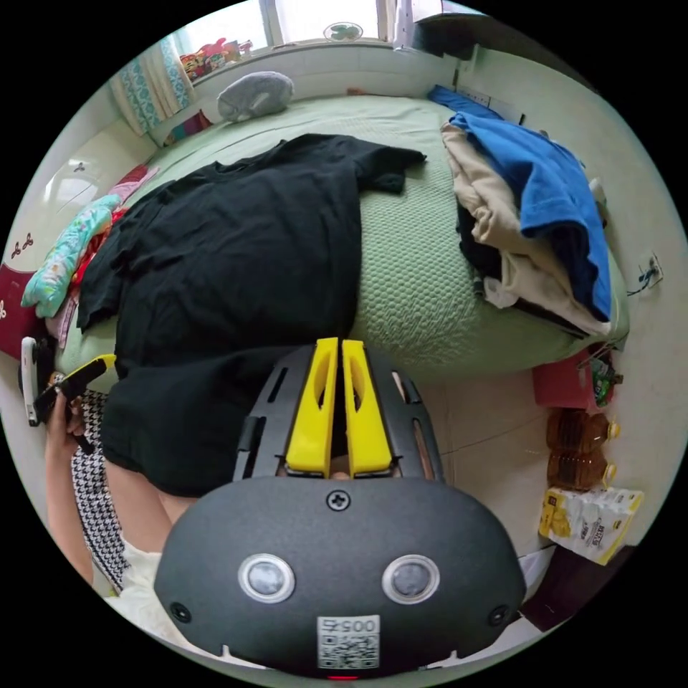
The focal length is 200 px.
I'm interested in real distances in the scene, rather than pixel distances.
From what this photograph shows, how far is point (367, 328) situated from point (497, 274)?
0.149m

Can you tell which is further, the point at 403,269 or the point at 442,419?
the point at 442,419

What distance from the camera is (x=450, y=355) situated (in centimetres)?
21.4

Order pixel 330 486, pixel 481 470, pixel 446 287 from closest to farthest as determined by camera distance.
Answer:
pixel 330 486, pixel 446 287, pixel 481 470

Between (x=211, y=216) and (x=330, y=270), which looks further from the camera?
(x=211, y=216)

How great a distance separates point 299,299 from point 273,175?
281 millimetres

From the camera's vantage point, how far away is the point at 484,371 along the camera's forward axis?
234 mm

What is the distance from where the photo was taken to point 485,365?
0.225m

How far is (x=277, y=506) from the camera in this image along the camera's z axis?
42mm

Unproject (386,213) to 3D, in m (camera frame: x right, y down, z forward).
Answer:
(0.053, -0.172, 0.222)

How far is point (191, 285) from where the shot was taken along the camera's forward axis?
0.726 feet

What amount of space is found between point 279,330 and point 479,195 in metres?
0.245

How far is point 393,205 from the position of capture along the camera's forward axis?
0.226 m

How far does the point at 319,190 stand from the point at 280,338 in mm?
219

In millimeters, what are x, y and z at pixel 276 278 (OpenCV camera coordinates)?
(-77, -77, 209)

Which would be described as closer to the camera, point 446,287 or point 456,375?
point 446,287

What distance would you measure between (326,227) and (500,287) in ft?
0.679

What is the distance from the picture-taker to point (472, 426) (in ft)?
1.969

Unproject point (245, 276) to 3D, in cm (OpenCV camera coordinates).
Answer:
(-12.0, -8.5, 21.4)

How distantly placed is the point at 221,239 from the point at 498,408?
3.077 feet

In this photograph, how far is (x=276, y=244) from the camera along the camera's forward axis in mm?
221

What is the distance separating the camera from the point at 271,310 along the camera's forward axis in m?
0.204

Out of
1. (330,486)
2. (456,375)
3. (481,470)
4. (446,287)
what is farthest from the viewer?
(481,470)
